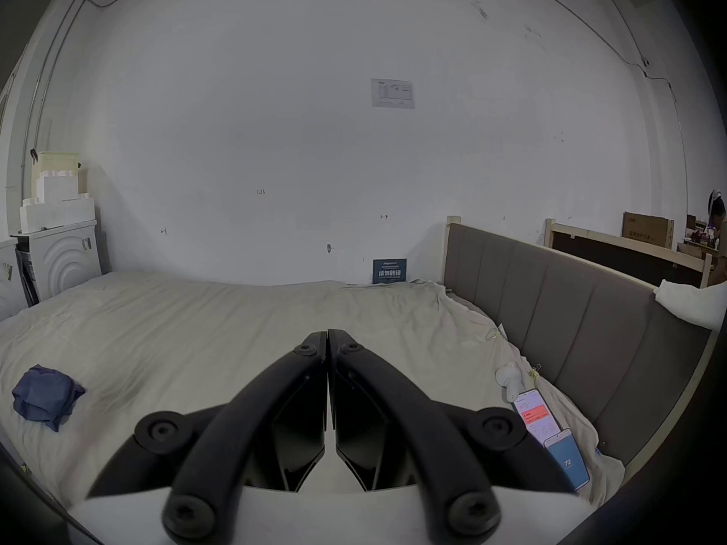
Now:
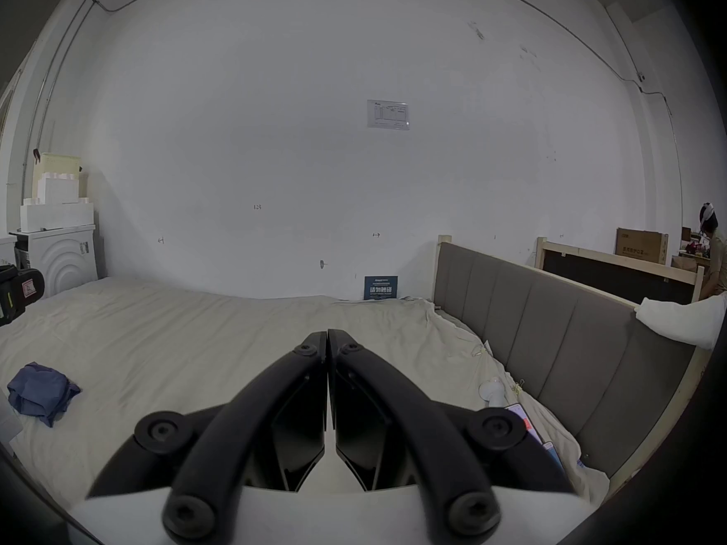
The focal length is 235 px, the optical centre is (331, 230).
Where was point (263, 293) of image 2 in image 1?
[269, 280]
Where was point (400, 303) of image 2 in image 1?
[409, 286]
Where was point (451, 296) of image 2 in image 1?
[462, 278]
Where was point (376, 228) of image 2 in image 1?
[383, 210]
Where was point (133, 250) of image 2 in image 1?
[136, 242]
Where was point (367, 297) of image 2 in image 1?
[376, 281]
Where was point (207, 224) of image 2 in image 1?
[209, 212]
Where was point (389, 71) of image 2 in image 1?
[392, 50]
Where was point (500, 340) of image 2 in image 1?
[515, 323]
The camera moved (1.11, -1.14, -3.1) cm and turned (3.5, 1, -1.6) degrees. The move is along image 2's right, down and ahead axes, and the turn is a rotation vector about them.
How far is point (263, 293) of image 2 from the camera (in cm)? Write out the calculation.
In image 1: (269, 280)
Lens distortion: small
Corrected for the turn = (269, 280) rotated by (-3.5, -1, 1.6) degrees = (262, 294)
Disparity in x = 262 - 263 = -1 px, too small to triangulate
Depth ≈ 118.6 cm
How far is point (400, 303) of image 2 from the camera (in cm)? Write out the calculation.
In image 1: (409, 286)
Lens distortion: small
Corrected for the turn = (409, 286) rotated by (-3.5, -1, 1.6) degrees = (404, 303)
Disparity in x = 404 - 400 = 4 px, too small to triangulate
Depth ≈ 106.5 cm
